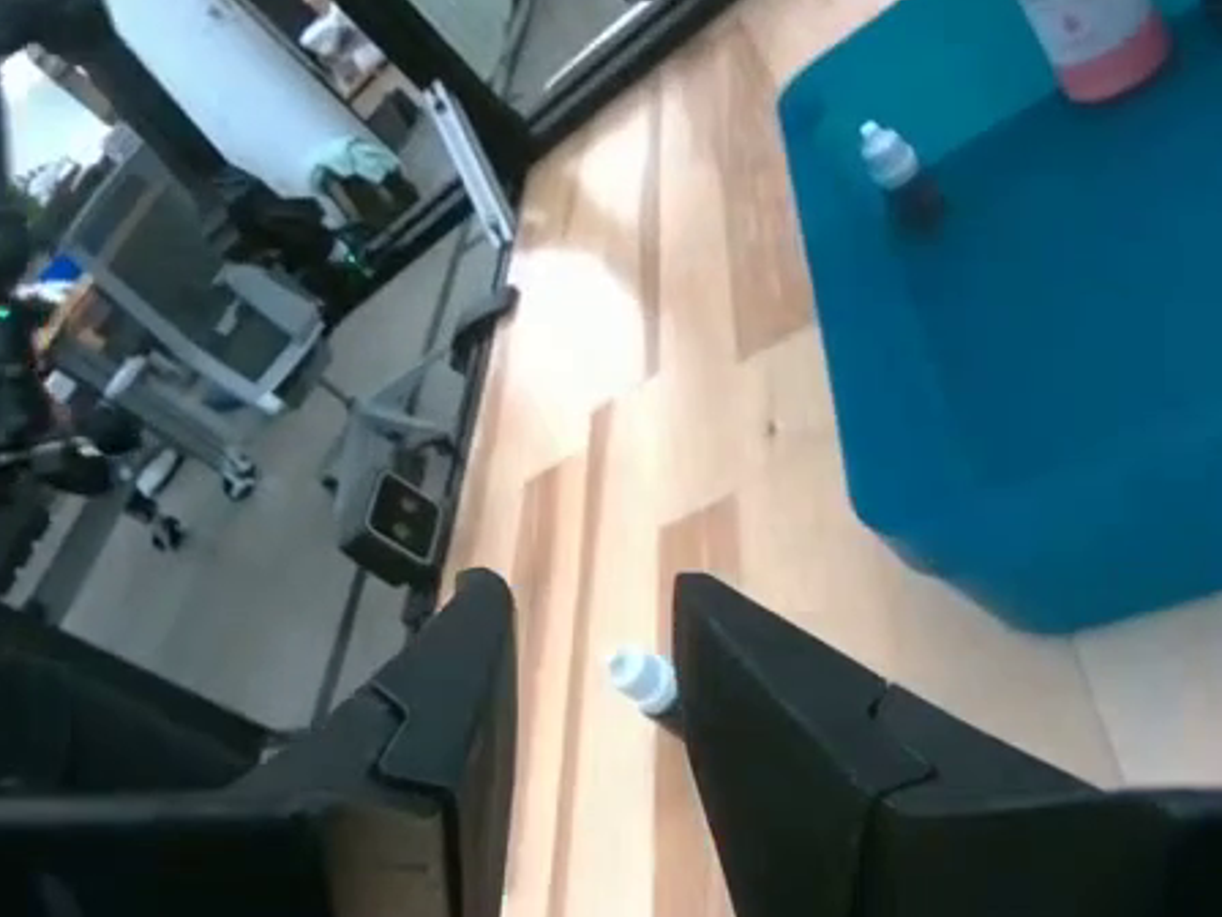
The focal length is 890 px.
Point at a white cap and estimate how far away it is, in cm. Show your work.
Position in the image: (893, 162)
Endpoints: (870, 120), (902, 183)
Size in the image = √((902 − 870)² + (183 − 120)²) = 71 px
Physical size ≈ 2.9 cm
Distance from the camera = focal length × physical size / size in the image = 890 × 2.9 / 71 = 36.4 cm
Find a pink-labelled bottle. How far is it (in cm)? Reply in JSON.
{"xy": [1097, 25], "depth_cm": 30.8}
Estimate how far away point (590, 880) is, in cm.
29.4
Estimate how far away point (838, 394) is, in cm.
24.3
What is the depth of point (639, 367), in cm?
46.0
